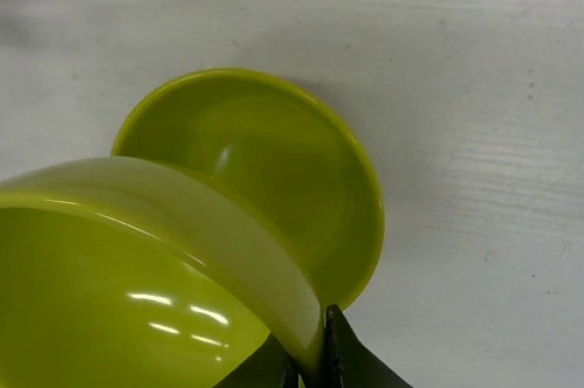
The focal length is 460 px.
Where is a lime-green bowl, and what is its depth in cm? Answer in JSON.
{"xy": [238, 127], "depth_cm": 20.2}
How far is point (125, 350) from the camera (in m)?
0.16
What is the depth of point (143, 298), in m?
0.16
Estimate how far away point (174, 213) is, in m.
0.10
